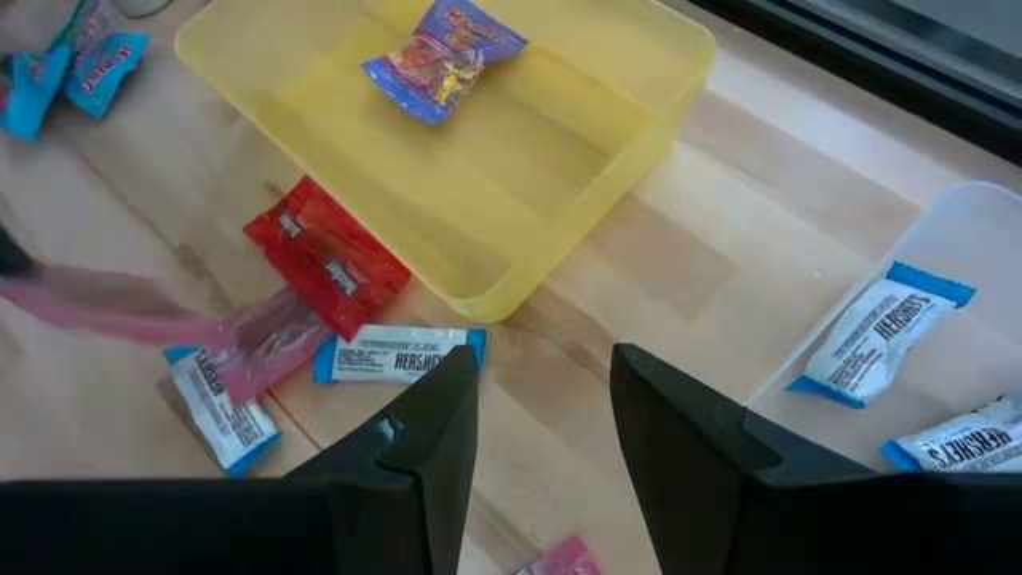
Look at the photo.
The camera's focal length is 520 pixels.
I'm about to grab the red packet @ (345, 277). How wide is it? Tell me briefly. Around 5.1cm, I'd say.
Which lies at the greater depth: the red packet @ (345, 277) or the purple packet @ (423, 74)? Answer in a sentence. The purple packet is the more distant one.
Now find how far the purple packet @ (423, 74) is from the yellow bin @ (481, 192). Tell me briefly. Looks like 8.8cm.
